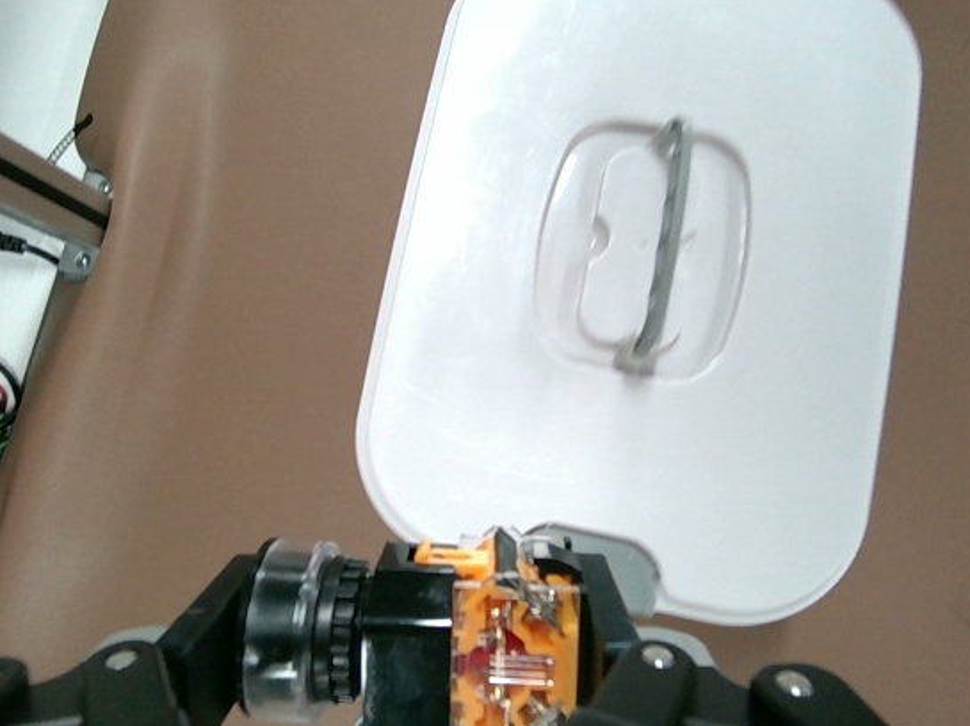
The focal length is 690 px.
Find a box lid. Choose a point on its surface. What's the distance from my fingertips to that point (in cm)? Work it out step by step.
Where the fingertips would meet: at (417, 604), depth ~ 16.4 cm
Box lid: at (679, 162), depth ~ 32.4 cm
Forward = object depth - fingertip depth = 32.4 - 16.4 = 16.0 cm
Right of the fingertips ~ 11.3 cm
Down from the fingertips ~ -14.8 cm
Total distance = sqrt(forward**2 + right**2 + down**2) = sqrt(16.0**2 + 11.3**2 + (-14.8)**2) = 24.6 cm
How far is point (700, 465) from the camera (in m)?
0.313
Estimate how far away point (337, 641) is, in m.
0.126
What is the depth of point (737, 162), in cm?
33.4
